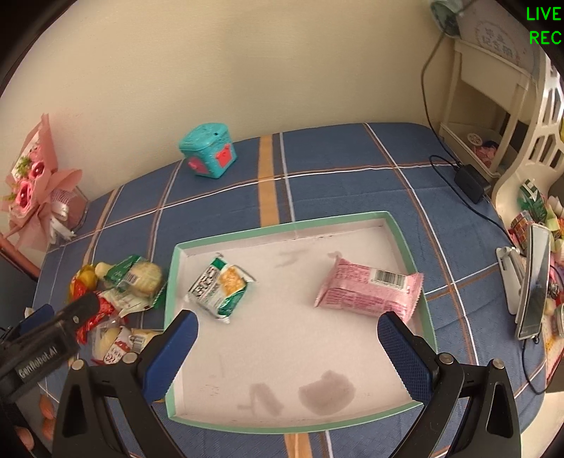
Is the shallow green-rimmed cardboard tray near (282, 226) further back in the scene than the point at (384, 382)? yes
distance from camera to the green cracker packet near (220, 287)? 23.6 centimeters
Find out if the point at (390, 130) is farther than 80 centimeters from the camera no
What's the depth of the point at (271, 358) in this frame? 21.4 centimeters
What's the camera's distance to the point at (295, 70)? 33.6 centimeters
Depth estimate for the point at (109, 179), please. 45.9 centimeters
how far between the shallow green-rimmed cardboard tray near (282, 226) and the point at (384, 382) 21.9 centimeters
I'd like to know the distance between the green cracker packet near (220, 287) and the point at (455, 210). 37.1 centimeters
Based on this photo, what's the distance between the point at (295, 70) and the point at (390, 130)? 24.5 centimeters
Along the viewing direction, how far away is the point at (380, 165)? 33.7 centimeters
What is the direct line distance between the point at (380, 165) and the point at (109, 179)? 70.1 centimeters
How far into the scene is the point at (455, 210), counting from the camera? 27.4 centimeters
